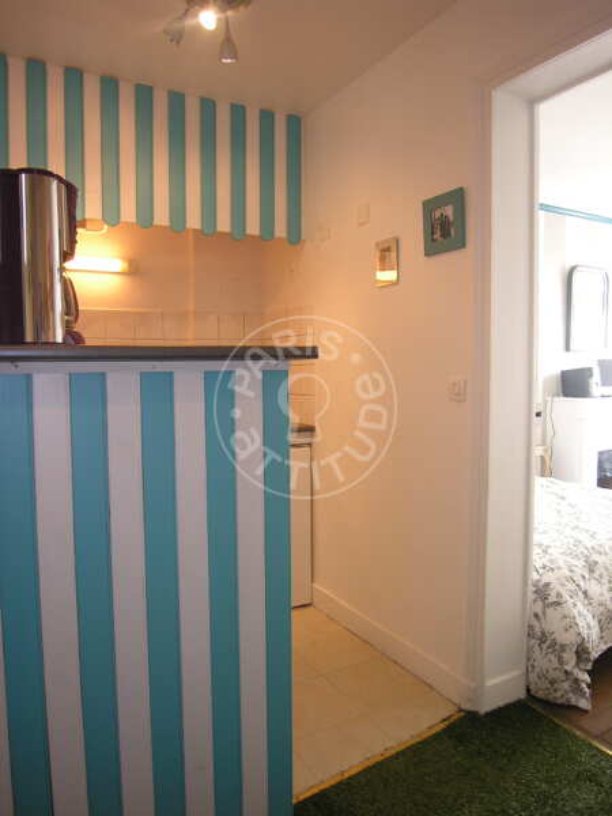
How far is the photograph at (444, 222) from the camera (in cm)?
200.1
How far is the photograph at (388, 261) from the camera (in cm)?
228.4
